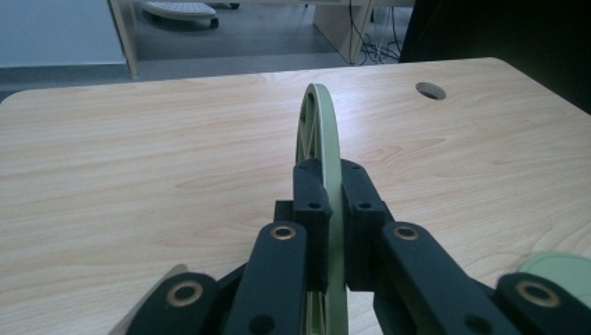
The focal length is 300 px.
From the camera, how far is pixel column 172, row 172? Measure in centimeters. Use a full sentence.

Pixel column 172, row 172 sits 29.3 cm from the camera.

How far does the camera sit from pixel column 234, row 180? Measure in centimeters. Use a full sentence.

From where the picture was taken, pixel column 234, row 180 is about 29.6 cm away.

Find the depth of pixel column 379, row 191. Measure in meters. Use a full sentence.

The depth of pixel column 379, row 191 is 0.313 m.

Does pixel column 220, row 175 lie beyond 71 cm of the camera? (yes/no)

no

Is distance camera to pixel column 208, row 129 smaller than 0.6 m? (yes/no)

yes

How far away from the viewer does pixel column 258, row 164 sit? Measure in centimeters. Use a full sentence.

The distance between the lens and pixel column 258, row 164 is 31.6 cm.

